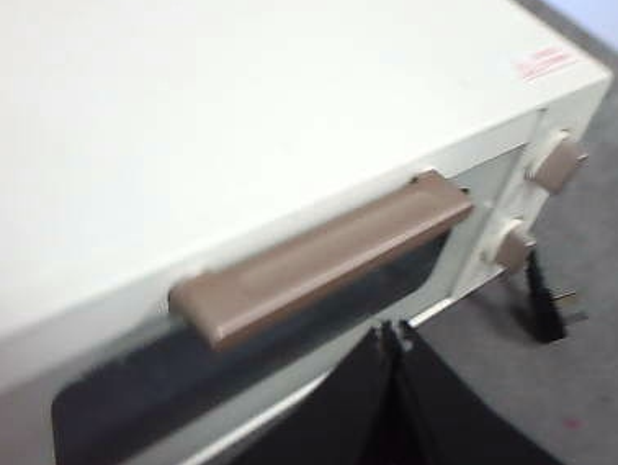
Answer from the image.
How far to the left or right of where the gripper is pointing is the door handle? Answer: Measured sideways from the fingers, the position of the door handle is 1.1 in left.
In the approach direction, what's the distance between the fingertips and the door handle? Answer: In the gripper's forward direction, the gap from the tips to the door handle measures 6.4 in.
